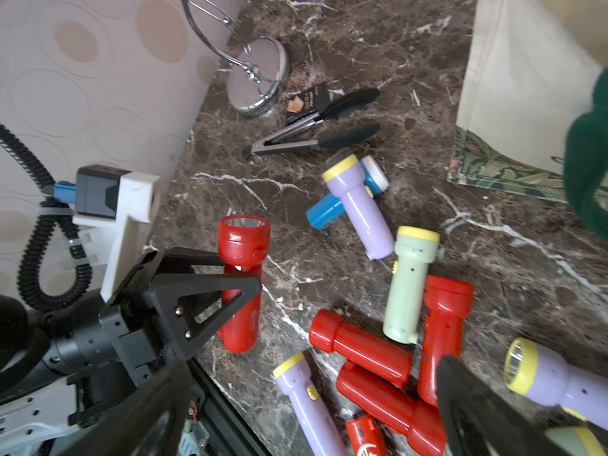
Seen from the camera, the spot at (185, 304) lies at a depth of 20 cm.
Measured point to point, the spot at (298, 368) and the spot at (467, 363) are 20 cm apart.
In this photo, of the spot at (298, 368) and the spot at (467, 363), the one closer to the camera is the spot at (467, 363).
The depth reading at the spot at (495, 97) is 16 cm.
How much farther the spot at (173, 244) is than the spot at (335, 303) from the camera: 21 cm.
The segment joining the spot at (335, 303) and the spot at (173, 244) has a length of 39 cm.
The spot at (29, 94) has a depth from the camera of 44 cm.
